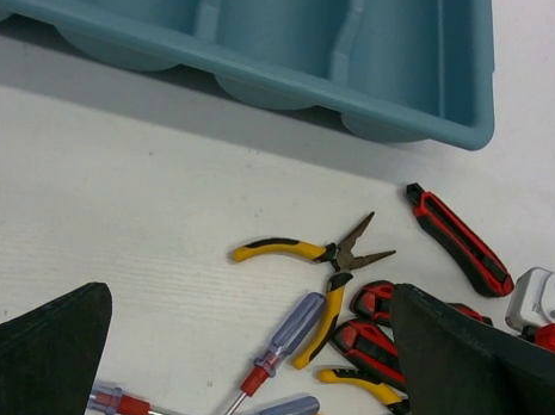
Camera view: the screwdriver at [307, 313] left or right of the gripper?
right
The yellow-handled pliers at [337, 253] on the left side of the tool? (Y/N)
N.
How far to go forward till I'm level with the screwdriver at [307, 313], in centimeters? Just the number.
11.6
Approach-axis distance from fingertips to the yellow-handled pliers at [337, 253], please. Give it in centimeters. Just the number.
17.0
